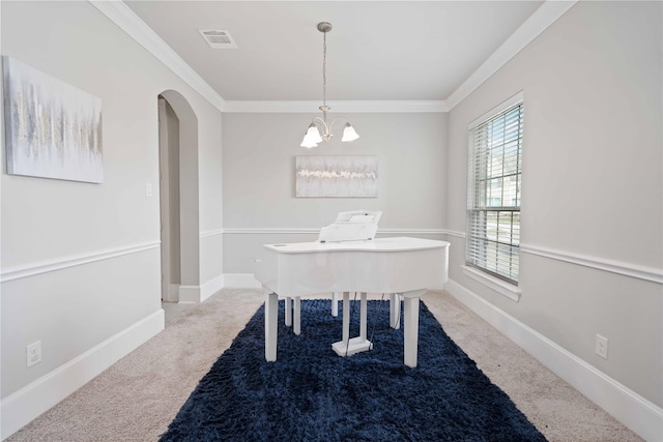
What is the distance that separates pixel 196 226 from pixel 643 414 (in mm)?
3973

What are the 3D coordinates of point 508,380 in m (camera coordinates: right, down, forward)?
(1.17, 1.06, 2.08)

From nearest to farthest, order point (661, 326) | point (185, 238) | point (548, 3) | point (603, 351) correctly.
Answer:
point (661, 326) → point (603, 351) → point (548, 3) → point (185, 238)

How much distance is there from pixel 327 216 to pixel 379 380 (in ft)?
8.81

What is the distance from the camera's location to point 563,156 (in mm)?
2146

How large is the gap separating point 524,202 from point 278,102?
3262 millimetres

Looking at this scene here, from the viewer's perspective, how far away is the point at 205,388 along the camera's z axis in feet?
6.38

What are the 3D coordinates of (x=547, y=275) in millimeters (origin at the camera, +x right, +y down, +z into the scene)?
(1595, 405, 2312)

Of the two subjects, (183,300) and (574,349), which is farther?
(183,300)

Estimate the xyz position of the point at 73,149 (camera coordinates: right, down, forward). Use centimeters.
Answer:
(-158, -44, 191)

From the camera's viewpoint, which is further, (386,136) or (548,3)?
(386,136)

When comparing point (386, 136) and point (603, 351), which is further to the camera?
point (386, 136)

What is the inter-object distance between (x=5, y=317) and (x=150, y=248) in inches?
49.3

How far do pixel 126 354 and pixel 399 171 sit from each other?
145 inches

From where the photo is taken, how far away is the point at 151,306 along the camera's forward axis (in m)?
2.78

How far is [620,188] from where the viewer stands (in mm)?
1718

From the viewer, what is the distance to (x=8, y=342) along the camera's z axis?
156cm

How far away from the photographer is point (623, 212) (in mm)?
1699

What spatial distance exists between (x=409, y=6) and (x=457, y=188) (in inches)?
93.6

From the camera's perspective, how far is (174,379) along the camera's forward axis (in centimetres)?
208

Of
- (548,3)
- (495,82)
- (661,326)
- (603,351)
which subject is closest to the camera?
(661,326)

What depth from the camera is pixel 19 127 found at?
1591 mm

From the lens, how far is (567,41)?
2094 millimetres
